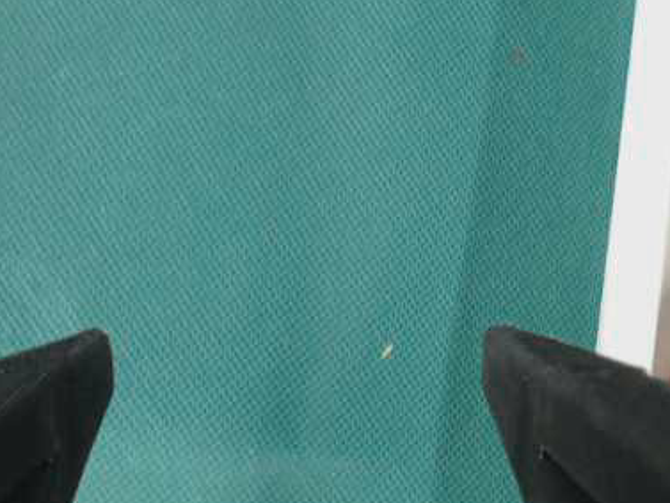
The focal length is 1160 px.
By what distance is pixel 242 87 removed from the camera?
0.238 meters

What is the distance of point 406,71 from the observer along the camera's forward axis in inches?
9.79

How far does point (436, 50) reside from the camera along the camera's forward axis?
0.824 feet

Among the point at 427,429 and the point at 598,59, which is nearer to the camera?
the point at 427,429

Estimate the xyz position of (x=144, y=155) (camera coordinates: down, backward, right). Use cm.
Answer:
(-1.9, -23.1, -3.8)

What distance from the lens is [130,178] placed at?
230 millimetres

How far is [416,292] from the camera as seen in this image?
9.54 inches

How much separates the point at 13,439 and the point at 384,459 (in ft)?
0.418

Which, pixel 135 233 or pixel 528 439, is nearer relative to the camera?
pixel 528 439

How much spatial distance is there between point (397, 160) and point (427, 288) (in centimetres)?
2.8

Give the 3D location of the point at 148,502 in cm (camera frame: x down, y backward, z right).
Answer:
(4.9, -22.2, -3.6)

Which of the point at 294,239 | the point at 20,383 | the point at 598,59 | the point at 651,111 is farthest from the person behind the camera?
the point at 598,59

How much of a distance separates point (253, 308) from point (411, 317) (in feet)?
0.110

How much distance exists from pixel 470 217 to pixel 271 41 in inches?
2.20

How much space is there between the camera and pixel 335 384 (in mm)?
235

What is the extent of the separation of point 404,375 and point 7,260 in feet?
0.273

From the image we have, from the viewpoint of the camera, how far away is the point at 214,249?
23.2cm

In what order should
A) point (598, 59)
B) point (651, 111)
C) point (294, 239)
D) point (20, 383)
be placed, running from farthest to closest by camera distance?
1. point (598, 59)
2. point (294, 239)
3. point (651, 111)
4. point (20, 383)

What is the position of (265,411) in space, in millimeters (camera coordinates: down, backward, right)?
(32, -230, -14)

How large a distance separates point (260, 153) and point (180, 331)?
0.132ft

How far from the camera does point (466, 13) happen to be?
25.4 cm

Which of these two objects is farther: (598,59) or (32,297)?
(598,59)

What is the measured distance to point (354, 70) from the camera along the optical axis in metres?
0.246
